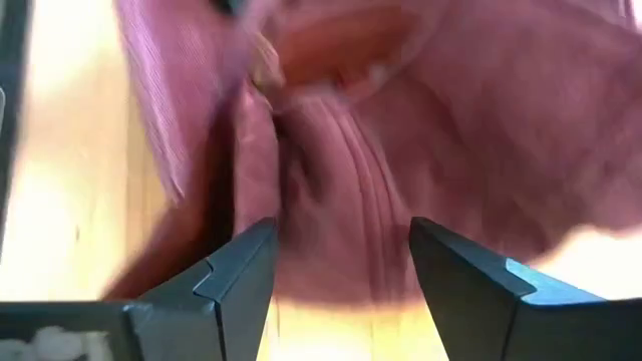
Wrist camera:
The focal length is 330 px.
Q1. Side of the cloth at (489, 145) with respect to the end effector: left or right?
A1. Right.

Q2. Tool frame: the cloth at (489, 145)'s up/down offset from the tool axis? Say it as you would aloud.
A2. Up by one inch.

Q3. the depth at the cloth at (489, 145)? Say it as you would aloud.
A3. Five inches.

